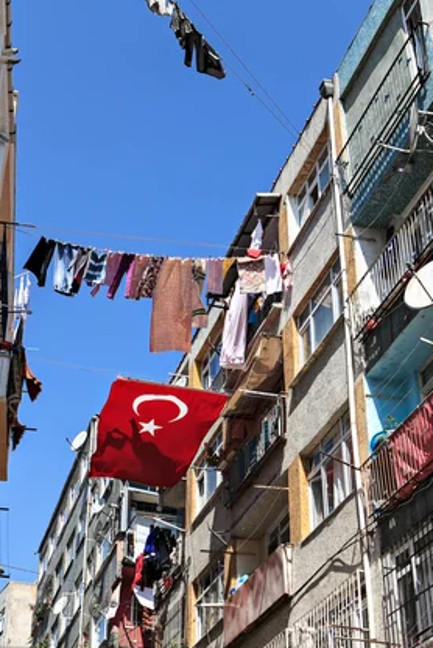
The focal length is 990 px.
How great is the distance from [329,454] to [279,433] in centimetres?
235

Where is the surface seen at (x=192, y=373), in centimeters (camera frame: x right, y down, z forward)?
(-69, 140, 2823)

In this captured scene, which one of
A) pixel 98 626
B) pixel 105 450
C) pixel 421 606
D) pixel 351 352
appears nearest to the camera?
pixel 421 606

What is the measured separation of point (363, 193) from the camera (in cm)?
1736

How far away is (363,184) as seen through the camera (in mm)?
17413

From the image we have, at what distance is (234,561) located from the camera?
21.8 m

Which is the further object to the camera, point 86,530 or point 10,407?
point 86,530

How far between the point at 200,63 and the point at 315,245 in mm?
6013

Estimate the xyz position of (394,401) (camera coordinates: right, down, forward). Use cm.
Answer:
(285, 123, 1584)

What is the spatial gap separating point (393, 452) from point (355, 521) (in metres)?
1.71

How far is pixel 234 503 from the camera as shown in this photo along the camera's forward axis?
21983 millimetres

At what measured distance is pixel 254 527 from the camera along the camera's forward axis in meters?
21.4

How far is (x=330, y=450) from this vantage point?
56.7ft

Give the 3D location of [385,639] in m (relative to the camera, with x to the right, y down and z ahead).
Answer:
(2.31, 4.32, 13.47)

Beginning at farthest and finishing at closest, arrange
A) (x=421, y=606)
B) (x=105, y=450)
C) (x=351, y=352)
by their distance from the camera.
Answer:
(x=105, y=450) → (x=351, y=352) → (x=421, y=606)

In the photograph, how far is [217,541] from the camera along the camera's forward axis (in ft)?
76.1

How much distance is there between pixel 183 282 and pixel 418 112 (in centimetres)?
566

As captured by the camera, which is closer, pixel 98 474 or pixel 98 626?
pixel 98 474

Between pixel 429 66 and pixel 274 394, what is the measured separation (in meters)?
7.32

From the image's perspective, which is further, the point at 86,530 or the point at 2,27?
the point at 86,530

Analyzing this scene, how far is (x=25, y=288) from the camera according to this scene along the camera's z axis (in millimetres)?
20638

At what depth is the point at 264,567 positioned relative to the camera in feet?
61.6

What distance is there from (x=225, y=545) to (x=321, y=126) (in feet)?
31.2
